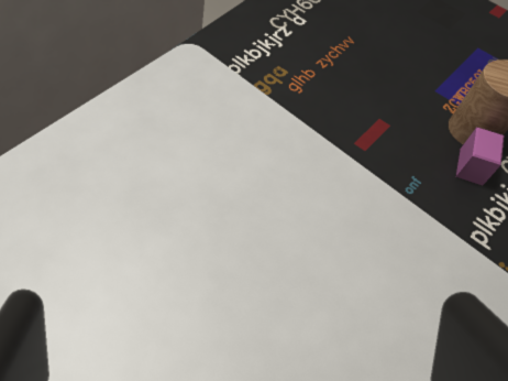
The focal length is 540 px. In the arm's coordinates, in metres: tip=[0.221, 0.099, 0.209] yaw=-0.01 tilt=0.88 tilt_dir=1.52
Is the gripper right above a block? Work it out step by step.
Block: pixel (479, 156)
Going straight down, the gripper lands: below the image
Offset right in the image ≈ 0.225 m
Offset up in the image ≈ 0.221 m
Image right, in the arm's axes = (cos(yaw), sin(yaw)) = (cos(-0.01), sin(-0.01)) = (1.000, -0.010)
Image up, in the arm's axes = (-sin(yaw), cos(yaw)) = (0.010, 1.000)
Move = offset right * image right + offset up * image up = 0.225 * (1.000, -0.010) + 0.221 * (0.010, 1.000) = (0.227, 0.219) m
New position = tip + move = (0.221, 0.099) + (0.227, 0.219) = (0.448, 0.318) m
Distance to move = sqrt(0.227^2 + 0.219^2) = 0.315 m
Lined up (within 0.02 m)? 0.315 >= 0.02, so no
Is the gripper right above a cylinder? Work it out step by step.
Cylinder: pixel (494, 99)
Going straight down, the gripper lands: below the image
Offset right in the image ≈ 0.234 m
Offset up in the image ≈ 0.258 m
Image right, in the arm's axes = (cos(yaw), sin(yaw)) = (cos(-0.01), sin(-0.01)) = (1.000, -0.010)
Image up, in the arm's axes = (-sin(yaw), cos(yaw)) = (0.010, 1.000)
Move = offset right * image right + offset up * image up = 0.234 * (1.000, -0.010) + 0.258 * (0.010, 1.000) = (0.237, 0.256) m
New position = tip + move = (0.221, 0.099) + (0.237, 0.256) = (0.458, 0.355) m
Distance to move = sqrt(0.237^2 + 0.256^2) = 0.349 m
Lined up (within 0.02 m)? 0.349 >= 0.02, so no
